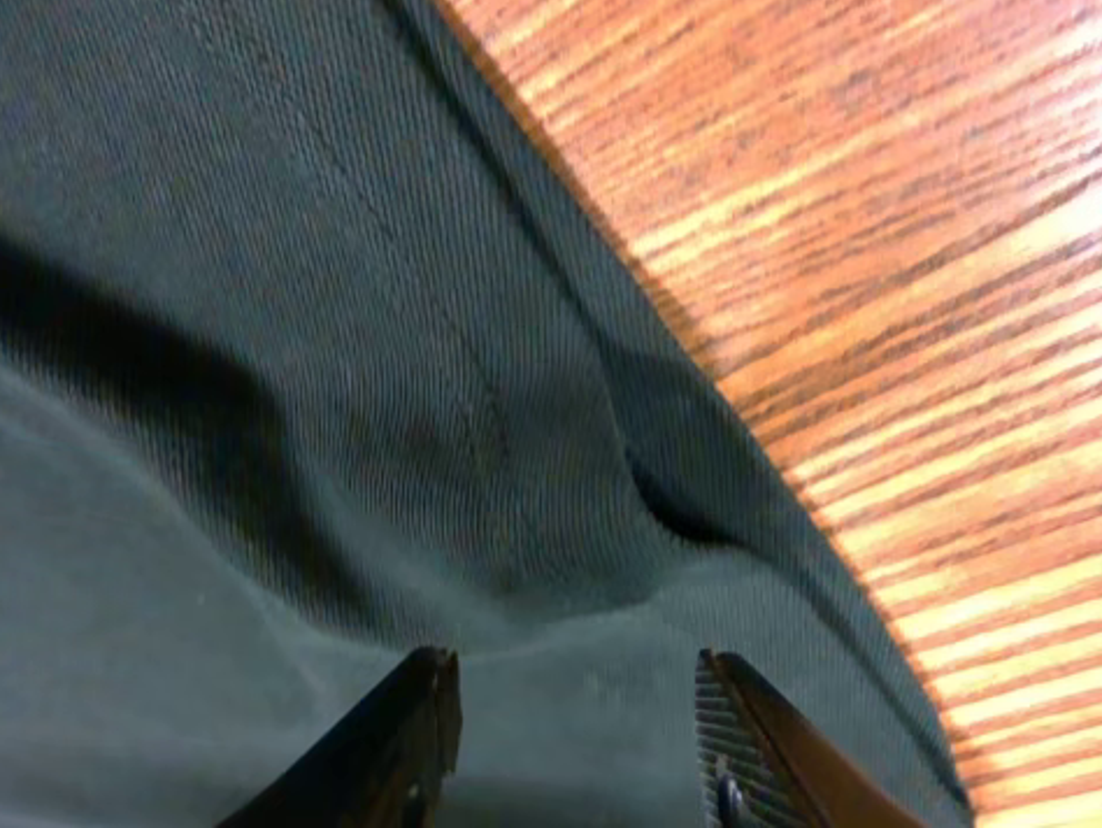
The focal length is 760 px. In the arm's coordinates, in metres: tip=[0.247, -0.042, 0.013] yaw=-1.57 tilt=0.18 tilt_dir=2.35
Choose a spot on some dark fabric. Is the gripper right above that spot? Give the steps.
Dark fabric: pixel (287, 422)
Spot straight below the gripper: (593, 576)
Offset right in the picture ≈ -0.046 m
Offset up in the picture ≈ 0.020 m
Picture right, in the arm's axes = (cos(yaw), sin(yaw)) = (cos(-1.57), sin(-1.57)) = (0.001, -1.000)
Picture up, in the arm's axes = (-sin(yaw), cos(yaw)) = (1.000, 0.001)
Move = offset right × picture right + offset up × picture up = -0.046 × (0.001, -1.000) + 0.020 × (1.000, 0.001) = (0.020, 0.046) m
New position = tip + move = (0.247, -0.042) + (0.020, 0.046) = (0.267, 0.004) m
Distance to move = √(0.020² + 0.046²) = 0.050 m
Lined up (within 0.02 m)? 0.050 ≥ 0.02, so no
